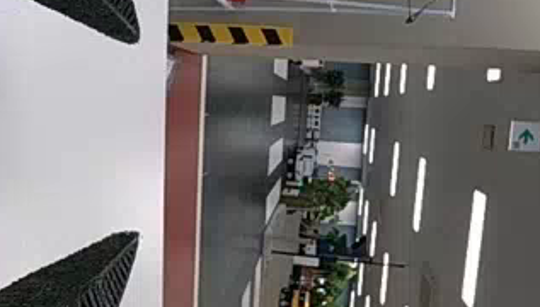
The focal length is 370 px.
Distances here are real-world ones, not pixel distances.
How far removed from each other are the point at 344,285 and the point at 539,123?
29.971 feet

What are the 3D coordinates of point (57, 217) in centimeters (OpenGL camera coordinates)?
(-18.0, -5.4, -32.1)

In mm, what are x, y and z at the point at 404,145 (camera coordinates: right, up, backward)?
(2774, 160, -7470)

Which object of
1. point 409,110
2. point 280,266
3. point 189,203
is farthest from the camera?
point 280,266

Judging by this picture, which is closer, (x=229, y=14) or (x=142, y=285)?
(x=142, y=285)

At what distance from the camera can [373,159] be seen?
10.22m

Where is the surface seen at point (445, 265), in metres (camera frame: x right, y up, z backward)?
(2.243, -1.424, -4.657)

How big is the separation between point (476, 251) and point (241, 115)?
294.8 cm

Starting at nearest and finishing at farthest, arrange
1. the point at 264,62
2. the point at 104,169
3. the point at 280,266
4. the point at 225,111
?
the point at 104,169 < the point at 225,111 < the point at 264,62 < the point at 280,266

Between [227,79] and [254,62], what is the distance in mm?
1257

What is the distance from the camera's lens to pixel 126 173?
1.384 feet

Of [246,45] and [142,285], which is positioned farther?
[246,45]

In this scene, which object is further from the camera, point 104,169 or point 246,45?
point 246,45

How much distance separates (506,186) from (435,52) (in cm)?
193.5

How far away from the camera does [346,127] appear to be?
36.560ft

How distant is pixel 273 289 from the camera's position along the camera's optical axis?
7706mm

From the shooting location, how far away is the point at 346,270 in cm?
1124.2

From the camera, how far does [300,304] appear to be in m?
8.68

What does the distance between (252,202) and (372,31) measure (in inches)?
153.02

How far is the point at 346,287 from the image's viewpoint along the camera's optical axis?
37.033 ft

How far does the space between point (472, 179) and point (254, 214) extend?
3012mm

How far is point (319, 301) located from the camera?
962.0cm

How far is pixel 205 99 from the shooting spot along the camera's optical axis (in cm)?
313.5
